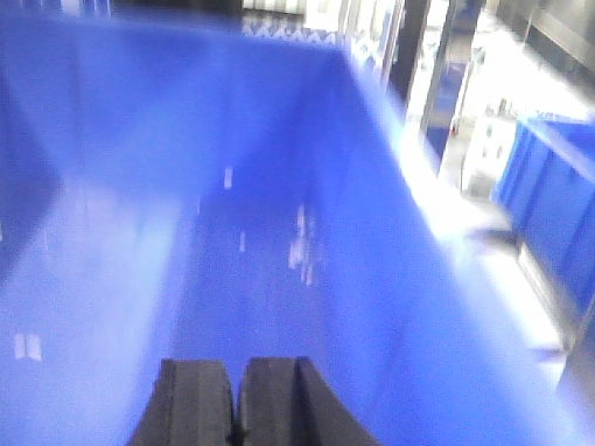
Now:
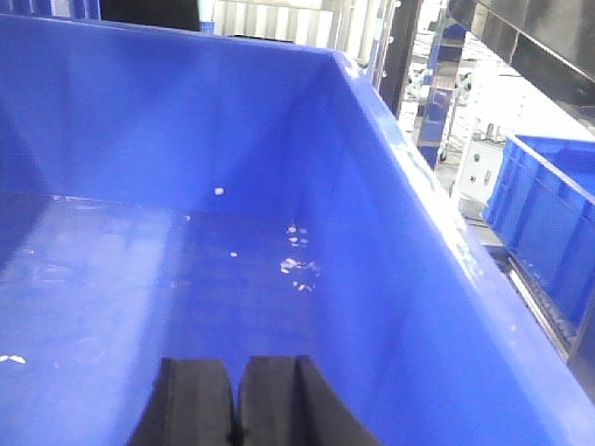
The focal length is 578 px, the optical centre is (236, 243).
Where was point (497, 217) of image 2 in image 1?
[507, 197]
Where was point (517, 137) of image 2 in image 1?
[528, 121]
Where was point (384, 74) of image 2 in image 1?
[395, 57]
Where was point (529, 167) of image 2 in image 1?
[539, 151]
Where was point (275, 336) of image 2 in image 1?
[283, 330]
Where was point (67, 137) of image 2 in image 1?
[77, 129]
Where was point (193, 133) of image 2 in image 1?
[201, 125]
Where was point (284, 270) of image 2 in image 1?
[291, 262]
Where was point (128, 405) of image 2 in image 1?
[140, 399]
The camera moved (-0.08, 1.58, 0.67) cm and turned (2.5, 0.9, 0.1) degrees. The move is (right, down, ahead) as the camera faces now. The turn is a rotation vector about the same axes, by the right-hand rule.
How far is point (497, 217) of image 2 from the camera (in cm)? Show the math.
In image 1: (507, 197)
Lens distortion: small
Without the rotation = (507, 197) rotated by (-2.5, -0.9, -0.1) degrees = (495, 222)
Parallax in y = 222 - 217 = 5 px, too small to triangulate
Depth ≈ 108.3 cm
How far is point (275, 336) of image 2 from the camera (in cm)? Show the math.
In image 1: (283, 330)
Lens distortion: small
Without the rotation = (283, 330) rotated by (-2.5, -0.9, -0.1) degrees = (274, 356)
Parallax in y = 356 - 336 = 20 px
Pixels from centre = 356 - 243 = 113 px
Depth = (focal length × move down - pixels from centre × move ahead) / parallax = (578 × 1.58 - 113 × 0.67) / 20 = (913.24 - 75.71) / 20 = 837.53 / 20 = 41.9 cm
